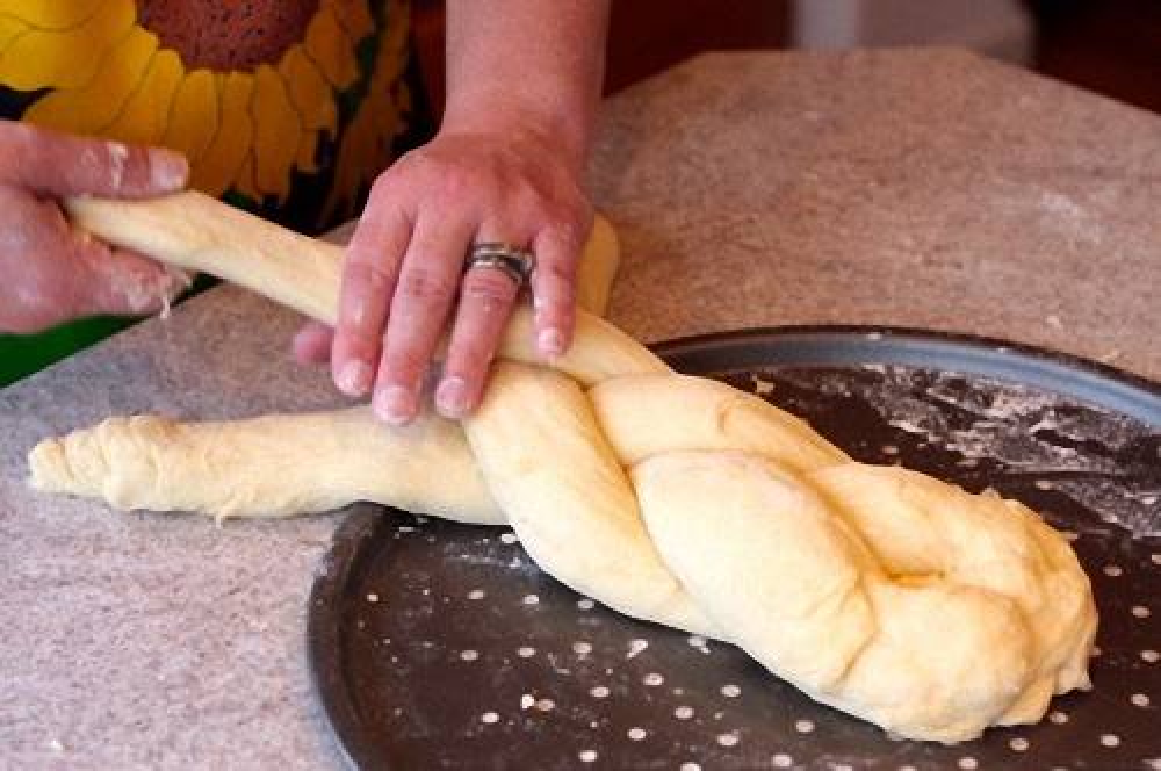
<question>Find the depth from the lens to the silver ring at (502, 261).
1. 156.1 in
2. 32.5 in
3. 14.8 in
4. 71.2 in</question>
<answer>2</answer>
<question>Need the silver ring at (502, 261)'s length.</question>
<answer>0.8 in</answer>
